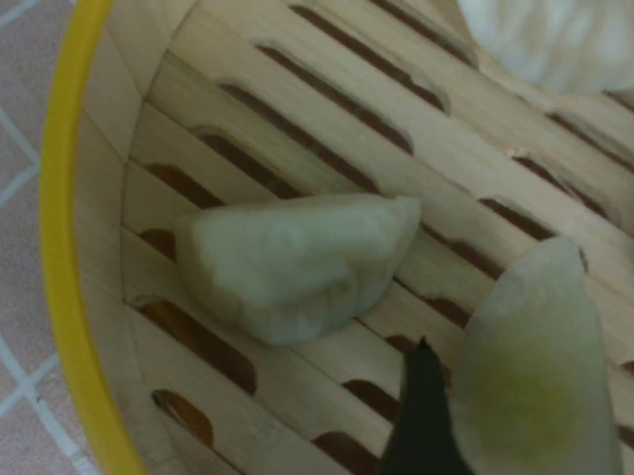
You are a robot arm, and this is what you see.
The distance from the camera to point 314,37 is one hundred seventy-six millimetres.
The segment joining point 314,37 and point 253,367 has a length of ninety-six millimetres.
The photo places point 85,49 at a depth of one hundred thirty millimetres.
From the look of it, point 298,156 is one hundred sixty-nine millimetres from the camera.
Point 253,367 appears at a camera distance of one hundred fifty-six millimetres.
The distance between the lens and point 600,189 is one hundred sixty-eight millimetres.
